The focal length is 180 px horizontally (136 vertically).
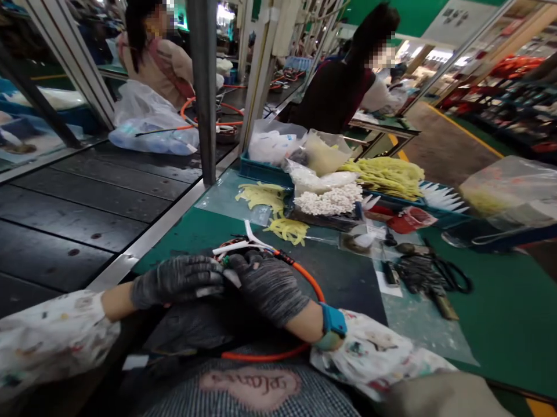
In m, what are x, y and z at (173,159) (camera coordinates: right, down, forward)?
(-0.369, -0.230, 0.592)

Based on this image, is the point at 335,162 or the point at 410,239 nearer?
the point at 335,162

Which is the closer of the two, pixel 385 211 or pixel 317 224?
pixel 317 224

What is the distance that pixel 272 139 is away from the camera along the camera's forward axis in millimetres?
512

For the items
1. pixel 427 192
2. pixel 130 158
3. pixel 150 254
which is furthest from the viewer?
pixel 427 192

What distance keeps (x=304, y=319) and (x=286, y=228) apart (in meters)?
0.282

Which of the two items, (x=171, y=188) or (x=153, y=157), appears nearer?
(x=171, y=188)

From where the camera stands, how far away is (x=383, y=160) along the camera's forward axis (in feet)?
1.996

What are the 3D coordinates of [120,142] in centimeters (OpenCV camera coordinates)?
(-52.7, -29.5, 53.9)

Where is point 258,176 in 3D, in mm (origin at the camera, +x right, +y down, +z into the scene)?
(-68, -141, 599)

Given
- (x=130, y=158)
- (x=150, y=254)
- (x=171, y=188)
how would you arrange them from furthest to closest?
(x=130, y=158), (x=171, y=188), (x=150, y=254)

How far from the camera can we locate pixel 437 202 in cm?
64.6

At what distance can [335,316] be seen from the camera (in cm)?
24.7

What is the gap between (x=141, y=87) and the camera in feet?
1.822

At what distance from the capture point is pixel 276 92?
156.4 centimetres

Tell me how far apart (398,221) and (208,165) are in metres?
0.588

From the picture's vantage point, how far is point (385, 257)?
20.43 inches

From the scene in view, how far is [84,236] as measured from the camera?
1.121 feet

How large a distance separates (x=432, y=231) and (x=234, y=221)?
2.097 ft

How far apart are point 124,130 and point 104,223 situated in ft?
1.469

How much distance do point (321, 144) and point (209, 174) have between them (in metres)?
0.329

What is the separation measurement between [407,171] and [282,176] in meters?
0.372

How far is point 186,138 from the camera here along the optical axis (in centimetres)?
56.8
